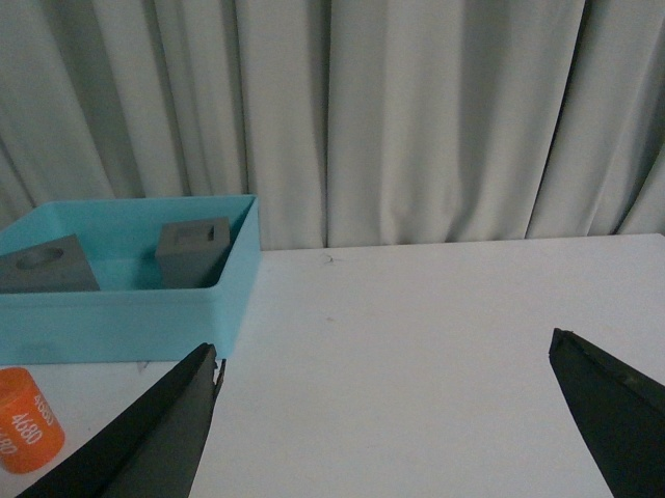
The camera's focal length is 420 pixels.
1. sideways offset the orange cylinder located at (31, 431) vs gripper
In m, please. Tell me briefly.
Approximately 0.259 m to the left.
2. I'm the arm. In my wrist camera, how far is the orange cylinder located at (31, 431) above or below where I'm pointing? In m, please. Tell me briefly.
0.229 m down in the wrist view.
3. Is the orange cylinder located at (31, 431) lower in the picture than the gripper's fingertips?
Yes.
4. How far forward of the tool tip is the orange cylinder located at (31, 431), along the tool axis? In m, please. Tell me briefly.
Approx. 0.144 m.
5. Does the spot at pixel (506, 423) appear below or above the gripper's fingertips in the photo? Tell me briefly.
In the photo, the spot at pixel (506, 423) is below the gripper's fingertips.
